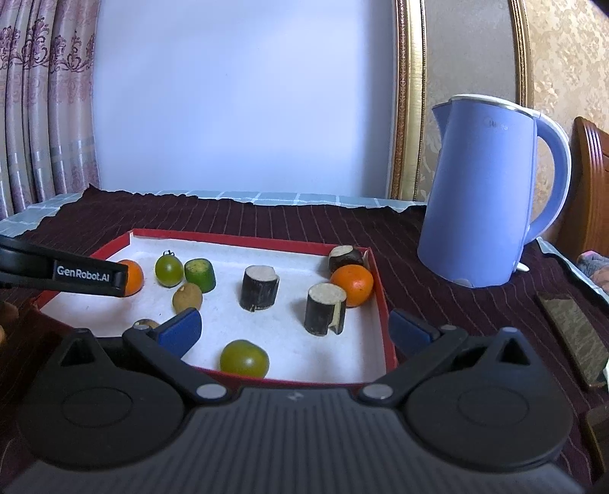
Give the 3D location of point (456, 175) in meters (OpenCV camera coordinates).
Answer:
(0.188, -0.078, 0.289)

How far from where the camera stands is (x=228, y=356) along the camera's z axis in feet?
0.570

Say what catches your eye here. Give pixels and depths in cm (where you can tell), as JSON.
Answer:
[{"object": "brown round fruit", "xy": [186, 298], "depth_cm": 23.7}, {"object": "green tomato", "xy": [169, 269], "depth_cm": 27.7}, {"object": "phone", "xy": [570, 334]}, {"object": "larger green fruit", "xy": [244, 358], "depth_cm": 17.0}, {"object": "blue kettle", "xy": [491, 190], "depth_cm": 26.1}, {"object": "red-rimmed white tray", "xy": [380, 304], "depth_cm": 23.0}]

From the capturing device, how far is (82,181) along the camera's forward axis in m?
1.010

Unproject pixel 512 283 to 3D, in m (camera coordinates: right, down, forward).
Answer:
(0.277, 0.053, 0.281)

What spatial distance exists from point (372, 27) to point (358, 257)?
73.8cm

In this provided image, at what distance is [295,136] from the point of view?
0.818 meters

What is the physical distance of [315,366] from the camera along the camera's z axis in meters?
0.199

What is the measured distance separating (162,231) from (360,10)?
0.803m

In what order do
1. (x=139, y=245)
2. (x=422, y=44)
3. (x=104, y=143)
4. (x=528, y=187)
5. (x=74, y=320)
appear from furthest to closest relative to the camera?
(x=104, y=143), (x=422, y=44), (x=139, y=245), (x=528, y=187), (x=74, y=320)

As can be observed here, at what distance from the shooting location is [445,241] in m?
0.314

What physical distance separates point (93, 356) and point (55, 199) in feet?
3.096

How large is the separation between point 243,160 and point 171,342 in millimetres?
852

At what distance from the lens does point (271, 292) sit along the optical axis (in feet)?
0.825

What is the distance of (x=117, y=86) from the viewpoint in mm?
857

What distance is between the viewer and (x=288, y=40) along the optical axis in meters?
0.695

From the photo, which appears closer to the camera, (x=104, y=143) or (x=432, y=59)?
(x=432, y=59)

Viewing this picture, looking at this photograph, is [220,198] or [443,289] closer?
[443,289]
